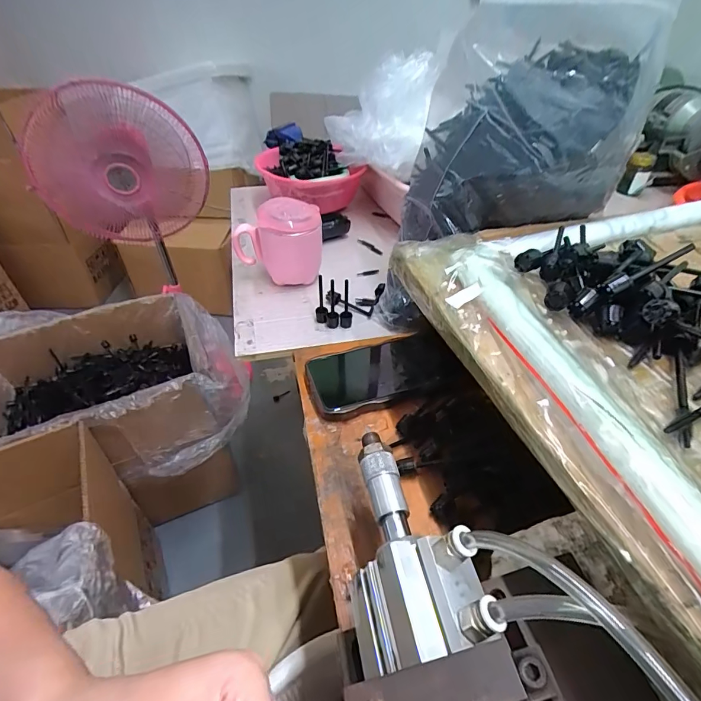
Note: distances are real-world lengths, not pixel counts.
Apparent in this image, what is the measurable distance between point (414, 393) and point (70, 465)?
0.812m

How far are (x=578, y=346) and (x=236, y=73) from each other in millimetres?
1622

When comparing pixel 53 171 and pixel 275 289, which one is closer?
pixel 275 289

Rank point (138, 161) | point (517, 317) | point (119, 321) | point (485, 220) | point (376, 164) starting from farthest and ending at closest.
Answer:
point (119, 321)
point (138, 161)
point (376, 164)
point (485, 220)
point (517, 317)

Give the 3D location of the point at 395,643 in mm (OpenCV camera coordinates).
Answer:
(21, 137, 189)

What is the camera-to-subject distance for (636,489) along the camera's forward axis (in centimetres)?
17.1

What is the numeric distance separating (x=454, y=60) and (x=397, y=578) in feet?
1.344

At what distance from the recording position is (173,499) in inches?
37.01

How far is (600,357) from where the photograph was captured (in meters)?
0.242

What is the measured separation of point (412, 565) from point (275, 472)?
1.004 meters

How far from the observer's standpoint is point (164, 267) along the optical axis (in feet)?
5.005

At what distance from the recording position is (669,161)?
0.756m

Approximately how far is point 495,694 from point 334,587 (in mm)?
146

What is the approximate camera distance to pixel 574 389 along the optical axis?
0.682 ft

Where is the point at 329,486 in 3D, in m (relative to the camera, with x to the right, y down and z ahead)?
(-0.017, 0.112, 0.333)

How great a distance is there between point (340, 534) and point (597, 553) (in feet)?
0.555

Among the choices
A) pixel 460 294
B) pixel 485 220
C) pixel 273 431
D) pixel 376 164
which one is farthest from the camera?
pixel 273 431

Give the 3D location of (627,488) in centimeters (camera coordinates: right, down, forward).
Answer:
(11.9, 5.9, 17.3)

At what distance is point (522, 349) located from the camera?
0.239m

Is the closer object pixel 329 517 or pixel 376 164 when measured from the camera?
pixel 329 517

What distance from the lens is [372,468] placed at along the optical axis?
265 mm

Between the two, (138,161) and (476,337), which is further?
(138,161)

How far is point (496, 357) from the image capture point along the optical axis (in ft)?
0.812
